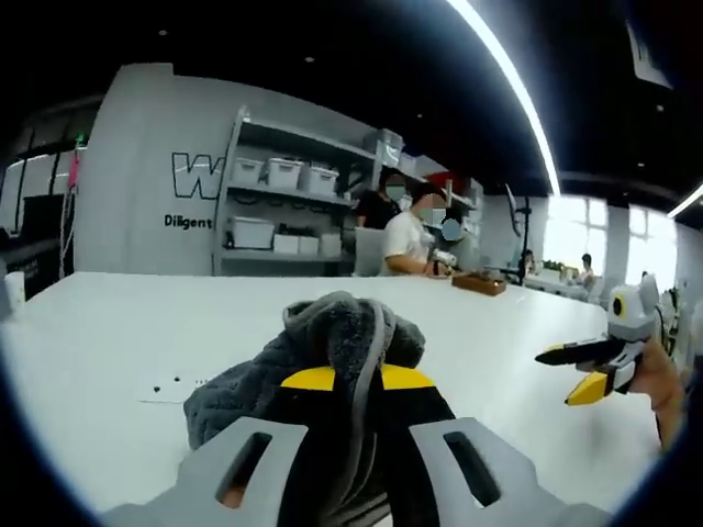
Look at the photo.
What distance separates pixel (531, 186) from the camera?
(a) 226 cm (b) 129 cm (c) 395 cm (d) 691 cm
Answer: c
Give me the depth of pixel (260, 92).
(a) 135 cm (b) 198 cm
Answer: b
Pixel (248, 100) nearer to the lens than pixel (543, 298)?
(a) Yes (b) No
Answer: b
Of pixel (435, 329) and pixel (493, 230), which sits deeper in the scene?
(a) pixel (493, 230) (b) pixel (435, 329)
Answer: a
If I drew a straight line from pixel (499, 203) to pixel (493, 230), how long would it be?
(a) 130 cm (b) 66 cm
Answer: b
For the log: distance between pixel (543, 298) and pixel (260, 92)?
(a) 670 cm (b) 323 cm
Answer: b
